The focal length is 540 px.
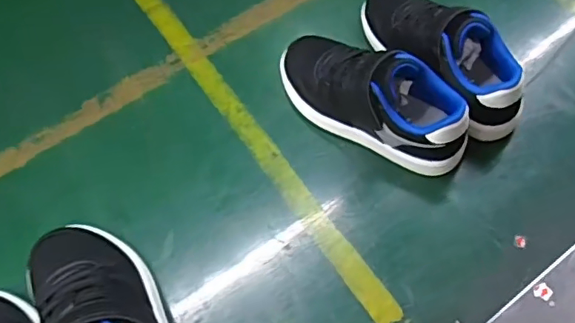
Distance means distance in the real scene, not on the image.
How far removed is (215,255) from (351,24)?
27.0 centimetres

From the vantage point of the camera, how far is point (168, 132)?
1.761 feet

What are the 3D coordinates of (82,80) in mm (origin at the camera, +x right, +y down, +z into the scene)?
(-232, -95, 665)

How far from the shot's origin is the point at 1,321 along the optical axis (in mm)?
447

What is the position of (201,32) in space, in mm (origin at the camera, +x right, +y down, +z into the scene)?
(-87, -134, 576)

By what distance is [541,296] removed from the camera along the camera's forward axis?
0.402 metres

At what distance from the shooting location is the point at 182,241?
0.495 meters

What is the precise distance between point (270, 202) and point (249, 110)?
0.097 metres

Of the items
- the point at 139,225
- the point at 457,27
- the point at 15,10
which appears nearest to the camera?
the point at 457,27

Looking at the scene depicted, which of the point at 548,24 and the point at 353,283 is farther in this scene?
the point at 548,24

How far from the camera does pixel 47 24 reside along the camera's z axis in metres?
0.679

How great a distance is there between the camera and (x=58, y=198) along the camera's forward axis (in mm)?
519

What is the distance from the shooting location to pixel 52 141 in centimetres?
54.1

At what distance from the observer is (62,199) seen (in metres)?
0.519

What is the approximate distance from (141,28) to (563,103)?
43.6 cm

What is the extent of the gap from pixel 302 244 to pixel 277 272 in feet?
0.105

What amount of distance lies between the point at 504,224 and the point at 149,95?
0.359 meters

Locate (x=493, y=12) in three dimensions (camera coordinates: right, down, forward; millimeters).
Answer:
(222, -161, 551)

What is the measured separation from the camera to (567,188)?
464mm

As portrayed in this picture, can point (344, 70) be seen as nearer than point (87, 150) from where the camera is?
Yes

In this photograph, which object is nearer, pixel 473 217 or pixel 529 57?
pixel 473 217

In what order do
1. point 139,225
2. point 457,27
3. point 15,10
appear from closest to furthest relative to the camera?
1. point 457,27
2. point 139,225
3. point 15,10
